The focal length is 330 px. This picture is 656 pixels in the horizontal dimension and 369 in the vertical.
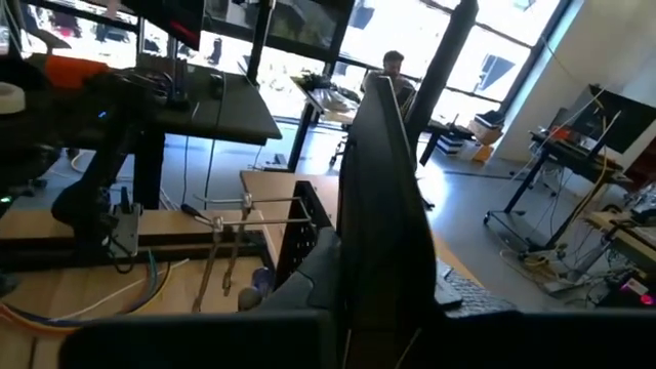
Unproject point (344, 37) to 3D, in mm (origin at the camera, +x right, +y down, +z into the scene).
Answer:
(107, -1490, 3334)

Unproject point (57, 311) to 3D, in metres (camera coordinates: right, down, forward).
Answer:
(-0.491, 0.223, 0.584)

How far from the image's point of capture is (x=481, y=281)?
237.0cm

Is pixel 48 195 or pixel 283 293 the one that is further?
pixel 48 195

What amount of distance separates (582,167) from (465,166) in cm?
197.2

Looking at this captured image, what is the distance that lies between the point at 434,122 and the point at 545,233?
156.0cm

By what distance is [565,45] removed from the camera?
3977 millimetres

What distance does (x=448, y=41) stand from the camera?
1.65 metres

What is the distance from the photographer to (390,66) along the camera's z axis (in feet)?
10.21

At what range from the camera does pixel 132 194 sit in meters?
1.02

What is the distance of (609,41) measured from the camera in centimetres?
399.8

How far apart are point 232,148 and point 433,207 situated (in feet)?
6.35

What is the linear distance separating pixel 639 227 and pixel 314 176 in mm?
2261

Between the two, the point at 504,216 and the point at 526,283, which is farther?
the point at 504,216

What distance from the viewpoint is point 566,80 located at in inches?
165.45

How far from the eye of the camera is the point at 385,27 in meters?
3.35

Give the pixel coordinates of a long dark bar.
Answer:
(381, 195)

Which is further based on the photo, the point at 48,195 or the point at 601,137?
the point at 601,137
